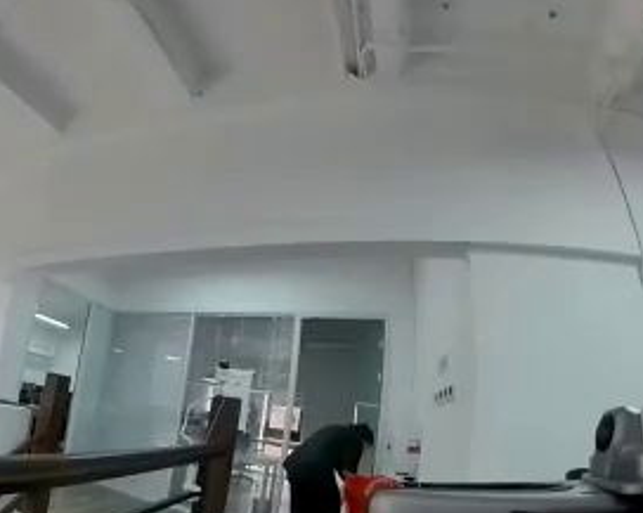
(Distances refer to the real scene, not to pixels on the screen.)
point-to-point distance point column 265, row 473–point column 36, row 221 = 3.38 meters
sensor-to-point column 400, row 232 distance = 2.04 meters
depth to point column 232, row 102 = 2.67 meters
